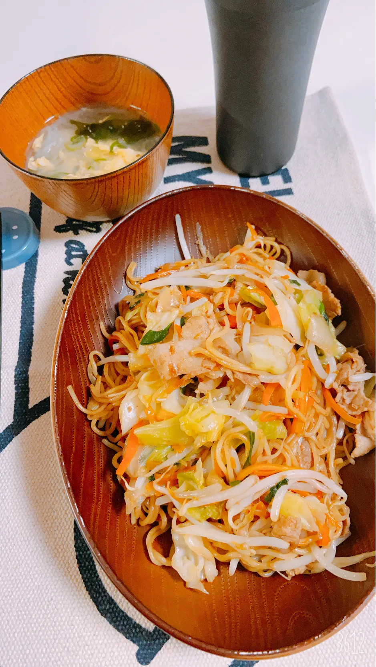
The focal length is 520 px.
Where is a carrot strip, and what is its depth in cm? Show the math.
Pixel: (262, 470)
Edge pixels: (216, 472), (295, 468)
Apparent span = √((295 - 216)² + (472 - 468)²) = 79 px
Physical span ≈ 4.7 cm
Depth = focal length · physical span / apparent span = 520 · 4.7 / 79 = 30.9 cm
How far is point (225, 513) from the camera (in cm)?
31.2
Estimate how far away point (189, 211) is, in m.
0.400
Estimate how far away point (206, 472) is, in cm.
32.0
